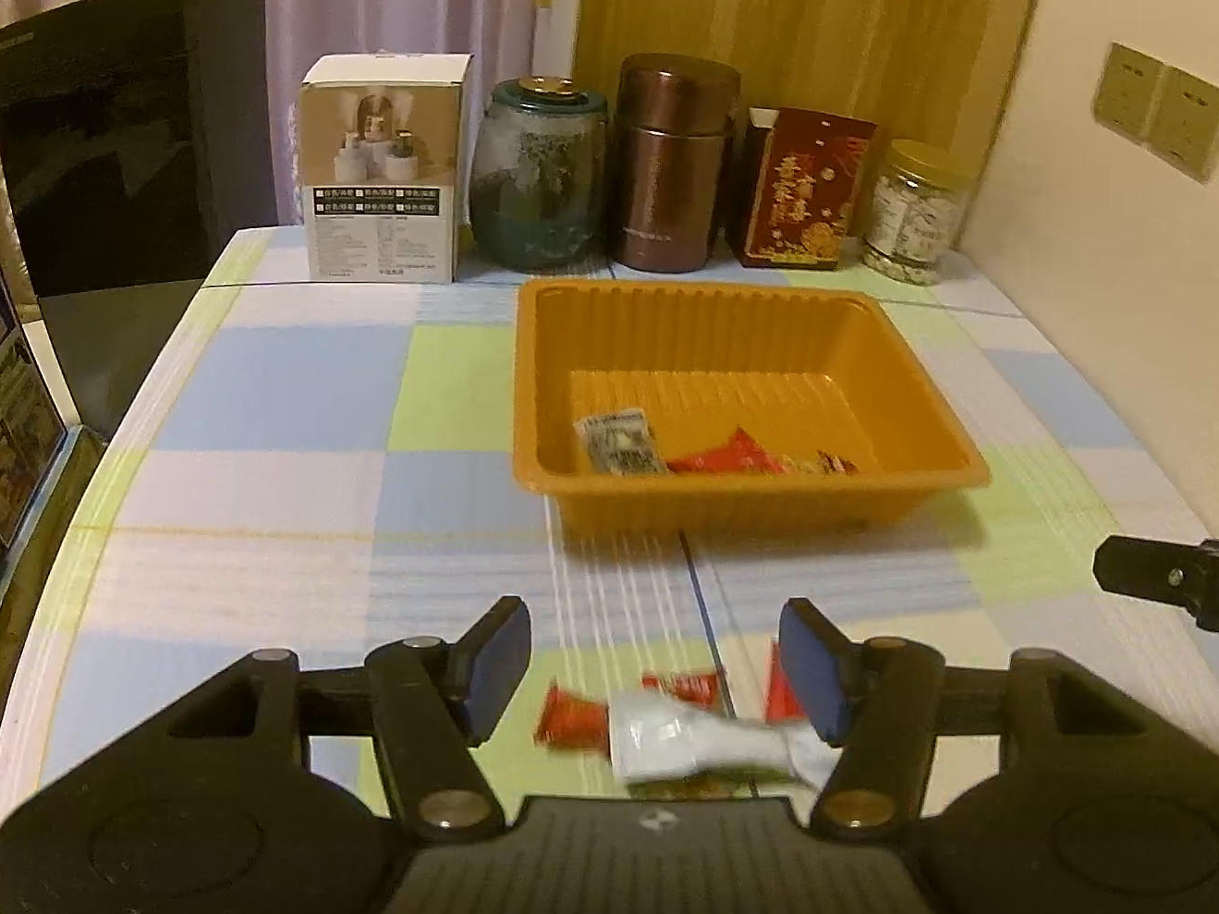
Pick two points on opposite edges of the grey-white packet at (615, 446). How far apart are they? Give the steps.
True span ≈ 4.2 cm
Endpoints: (586, 451), (654, 440)
Span in pixels = sqrt((654 - 586)^2 + (451 - 440)^2) = 69 px
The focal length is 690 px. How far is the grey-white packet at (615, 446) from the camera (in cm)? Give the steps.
Depth = focal length * true span / span in pixels = 690 * 4.2 / 69 = 42.0 cm
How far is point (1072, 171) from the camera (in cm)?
60.3
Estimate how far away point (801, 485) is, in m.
0.350
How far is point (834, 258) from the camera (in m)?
0.680
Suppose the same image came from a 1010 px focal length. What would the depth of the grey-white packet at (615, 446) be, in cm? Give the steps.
Depth = focal length * true span / span in pixels = 1010 * 4.2 / 69 = 61.5 cm
